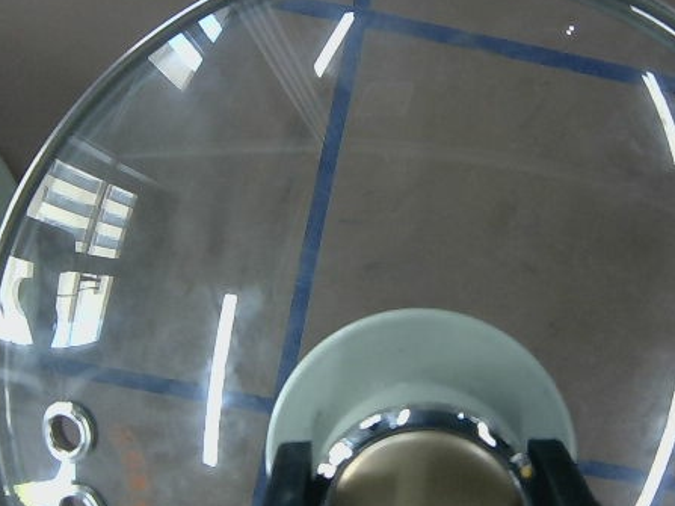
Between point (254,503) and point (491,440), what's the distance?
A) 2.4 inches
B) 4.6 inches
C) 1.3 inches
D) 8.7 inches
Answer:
B
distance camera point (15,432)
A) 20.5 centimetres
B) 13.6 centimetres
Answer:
A
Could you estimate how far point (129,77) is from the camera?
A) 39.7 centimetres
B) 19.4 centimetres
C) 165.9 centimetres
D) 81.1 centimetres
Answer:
B
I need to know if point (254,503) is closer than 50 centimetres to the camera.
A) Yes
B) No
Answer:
A
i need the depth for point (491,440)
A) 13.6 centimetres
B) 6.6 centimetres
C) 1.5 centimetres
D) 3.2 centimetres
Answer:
A
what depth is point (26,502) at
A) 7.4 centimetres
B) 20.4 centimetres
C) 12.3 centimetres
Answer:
B
